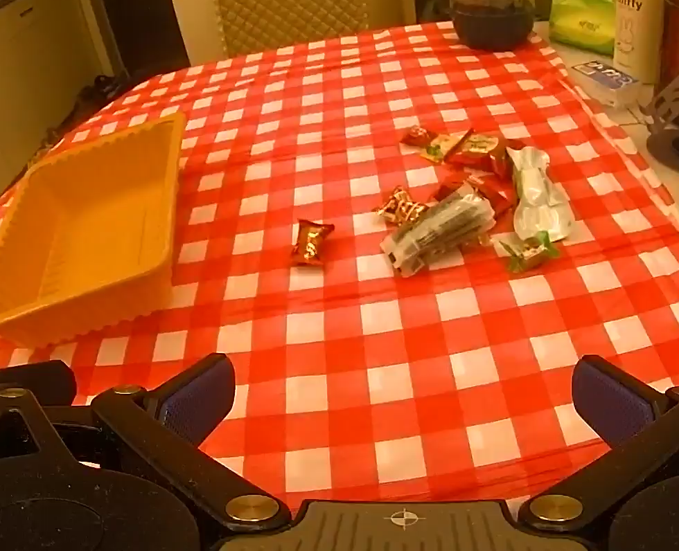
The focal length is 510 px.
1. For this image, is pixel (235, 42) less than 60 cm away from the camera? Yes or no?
No
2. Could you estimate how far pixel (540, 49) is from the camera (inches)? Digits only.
26.4
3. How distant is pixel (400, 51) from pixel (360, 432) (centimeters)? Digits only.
61.7
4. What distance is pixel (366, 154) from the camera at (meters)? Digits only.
0.541
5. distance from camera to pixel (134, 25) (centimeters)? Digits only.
306.5
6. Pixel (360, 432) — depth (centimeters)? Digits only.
31.6
